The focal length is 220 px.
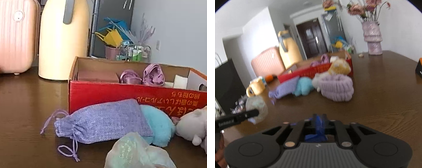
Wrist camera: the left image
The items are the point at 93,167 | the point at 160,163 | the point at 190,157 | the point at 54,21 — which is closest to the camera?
the point at 160,163

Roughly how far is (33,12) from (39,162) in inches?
18.22

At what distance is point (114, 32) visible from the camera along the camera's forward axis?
2.838m

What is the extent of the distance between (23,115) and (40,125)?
0.053m

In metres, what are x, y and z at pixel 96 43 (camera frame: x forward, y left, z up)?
(3.235, 0.111, 0.608)

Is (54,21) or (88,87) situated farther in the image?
(54,21)

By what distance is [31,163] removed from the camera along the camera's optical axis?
0.866 feet

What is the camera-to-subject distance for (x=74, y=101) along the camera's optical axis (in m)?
0.380

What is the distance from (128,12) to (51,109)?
2975 millimetres

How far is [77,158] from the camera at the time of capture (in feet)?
0.911

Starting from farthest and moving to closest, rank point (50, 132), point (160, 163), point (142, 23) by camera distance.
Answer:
point (142, 23)
point (50, 132)
point (160, 163)

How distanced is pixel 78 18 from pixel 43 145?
0.376 metres

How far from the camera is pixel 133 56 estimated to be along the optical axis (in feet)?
7.220

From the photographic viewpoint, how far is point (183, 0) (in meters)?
1.620

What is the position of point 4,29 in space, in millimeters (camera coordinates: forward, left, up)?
(581, 285, 166)

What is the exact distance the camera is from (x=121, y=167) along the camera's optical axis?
0.136 m

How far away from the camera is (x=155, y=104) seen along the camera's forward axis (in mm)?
390

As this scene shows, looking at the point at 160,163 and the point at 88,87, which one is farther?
the point at 88,87

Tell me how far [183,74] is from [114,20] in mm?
2442

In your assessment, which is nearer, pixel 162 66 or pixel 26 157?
pixel 26 157

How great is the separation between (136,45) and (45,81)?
192.9cm

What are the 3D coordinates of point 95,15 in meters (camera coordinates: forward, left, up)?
(3.171, 0.146, 1.017)

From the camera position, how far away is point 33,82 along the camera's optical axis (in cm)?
58.7
